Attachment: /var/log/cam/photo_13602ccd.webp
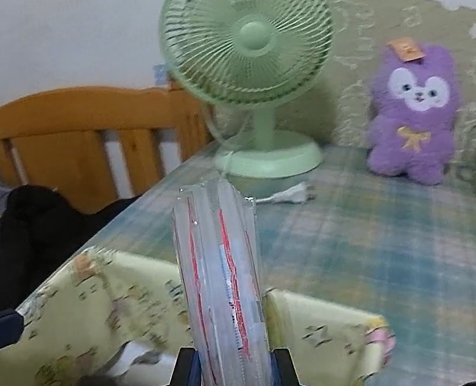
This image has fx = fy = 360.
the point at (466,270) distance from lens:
32.0 centimetres
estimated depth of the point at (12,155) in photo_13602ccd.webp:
101.4 centimetres
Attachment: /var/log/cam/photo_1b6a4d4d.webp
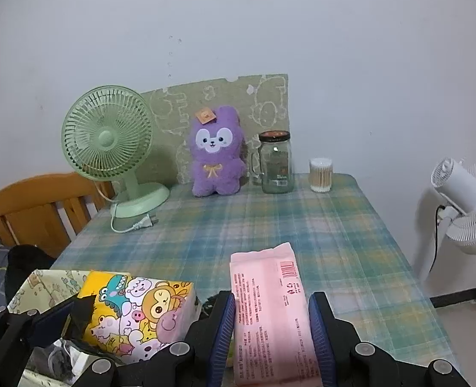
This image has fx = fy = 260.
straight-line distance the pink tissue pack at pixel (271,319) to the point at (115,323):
8.0 centimetres
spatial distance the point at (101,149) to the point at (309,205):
46.2 centimetres
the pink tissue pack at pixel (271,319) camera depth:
11.0 centimetres
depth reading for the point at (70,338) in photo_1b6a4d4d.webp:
10.8 centimetres
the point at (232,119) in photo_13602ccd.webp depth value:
69.5 centimetres
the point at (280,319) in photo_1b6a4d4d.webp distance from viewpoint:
10.9 centimetres
